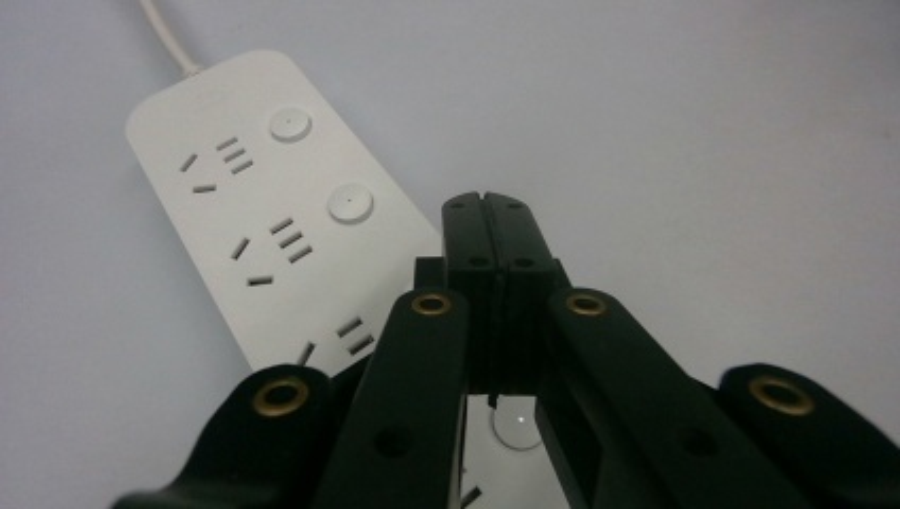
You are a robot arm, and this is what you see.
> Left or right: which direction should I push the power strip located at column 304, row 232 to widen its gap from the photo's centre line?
left
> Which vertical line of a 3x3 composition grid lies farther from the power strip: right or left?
right
